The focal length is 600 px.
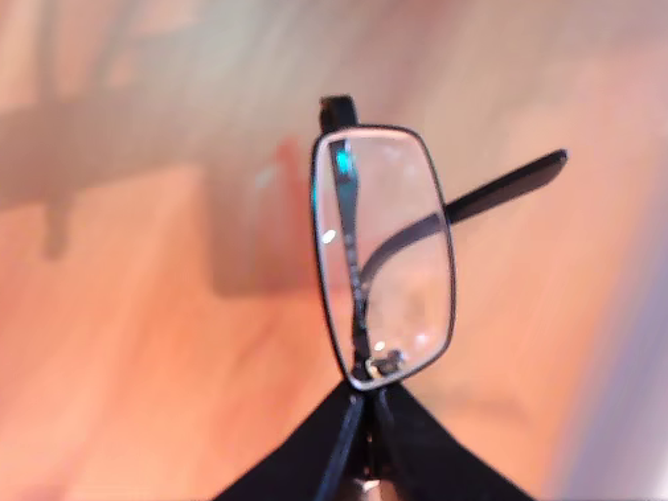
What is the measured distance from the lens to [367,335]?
0.112 metres

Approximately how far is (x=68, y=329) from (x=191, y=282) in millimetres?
31

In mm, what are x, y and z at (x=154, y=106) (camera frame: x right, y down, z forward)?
(-43, -34, 145)

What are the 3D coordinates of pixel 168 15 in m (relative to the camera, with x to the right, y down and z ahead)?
(-0.039, -0.055, 0.143)

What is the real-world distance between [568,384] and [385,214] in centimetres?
10.9

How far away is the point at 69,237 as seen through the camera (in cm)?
14.4

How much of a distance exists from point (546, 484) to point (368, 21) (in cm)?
15.1

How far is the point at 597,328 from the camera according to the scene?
188 millimetres

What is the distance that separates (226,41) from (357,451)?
0.100 meters

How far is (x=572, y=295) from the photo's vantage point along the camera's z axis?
184 mm

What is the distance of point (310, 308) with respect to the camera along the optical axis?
16.2cm

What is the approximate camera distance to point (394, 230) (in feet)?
0.381

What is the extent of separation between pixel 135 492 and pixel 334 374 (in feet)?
0.194

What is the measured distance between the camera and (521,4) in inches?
6.52

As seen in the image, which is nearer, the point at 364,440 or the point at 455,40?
the point at 364,440

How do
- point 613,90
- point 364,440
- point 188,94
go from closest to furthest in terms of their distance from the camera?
point 364,440, point 188,94, point 613,90

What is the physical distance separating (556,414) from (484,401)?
26 mm

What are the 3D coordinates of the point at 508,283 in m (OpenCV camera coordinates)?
(0.052, 0.010, 0.177)

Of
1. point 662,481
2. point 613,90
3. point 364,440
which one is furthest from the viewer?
point 662,481

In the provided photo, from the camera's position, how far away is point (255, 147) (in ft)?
0.501

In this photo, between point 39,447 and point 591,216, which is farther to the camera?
point 591,216

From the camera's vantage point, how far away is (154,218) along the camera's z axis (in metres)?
0.149
